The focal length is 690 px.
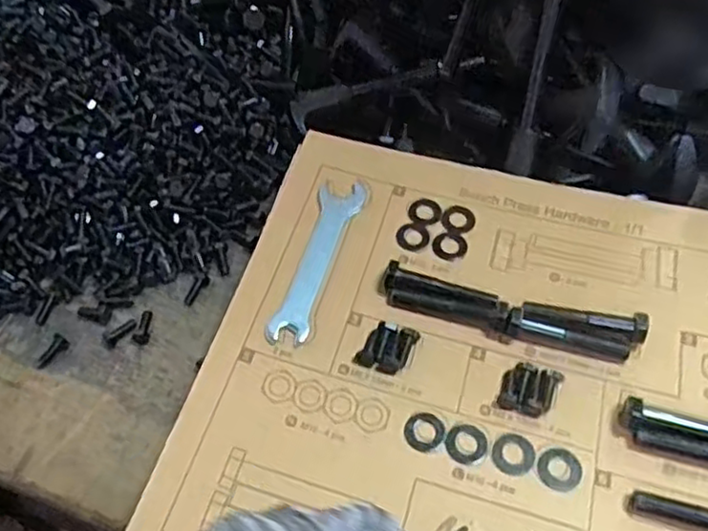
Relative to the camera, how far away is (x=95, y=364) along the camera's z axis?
388 millimetres

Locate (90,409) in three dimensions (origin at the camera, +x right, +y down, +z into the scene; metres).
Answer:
(-0.146, 0.080, 0.373)

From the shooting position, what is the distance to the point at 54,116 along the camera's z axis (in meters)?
0.428

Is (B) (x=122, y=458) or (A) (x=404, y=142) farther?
(A) (x=404, y=142)

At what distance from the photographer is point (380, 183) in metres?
0.419

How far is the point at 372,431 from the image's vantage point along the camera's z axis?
33.1cm

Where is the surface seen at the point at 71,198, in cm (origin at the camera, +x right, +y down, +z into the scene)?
(-17.4, -4.2, 41.4)

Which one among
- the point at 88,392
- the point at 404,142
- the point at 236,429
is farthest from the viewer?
the point at 404,142

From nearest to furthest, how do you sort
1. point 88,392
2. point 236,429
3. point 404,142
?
point 236,429
point 88,392
point 404,142

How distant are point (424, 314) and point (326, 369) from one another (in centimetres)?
6.2

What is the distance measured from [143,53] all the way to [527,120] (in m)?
0.256

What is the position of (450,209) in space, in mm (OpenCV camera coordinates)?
(57, -33, 410)

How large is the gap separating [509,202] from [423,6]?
162 mm

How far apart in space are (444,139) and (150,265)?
211 millimetres

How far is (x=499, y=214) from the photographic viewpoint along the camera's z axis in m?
0.410

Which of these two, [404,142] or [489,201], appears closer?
[489,201]

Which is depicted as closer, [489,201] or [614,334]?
[614,334]

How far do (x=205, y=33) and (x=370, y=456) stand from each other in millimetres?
330

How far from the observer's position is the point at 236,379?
0.341m

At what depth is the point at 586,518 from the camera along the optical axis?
308 millimetres

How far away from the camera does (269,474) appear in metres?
0.318

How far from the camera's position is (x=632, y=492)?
315mm

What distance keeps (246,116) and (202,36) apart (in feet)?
0.292
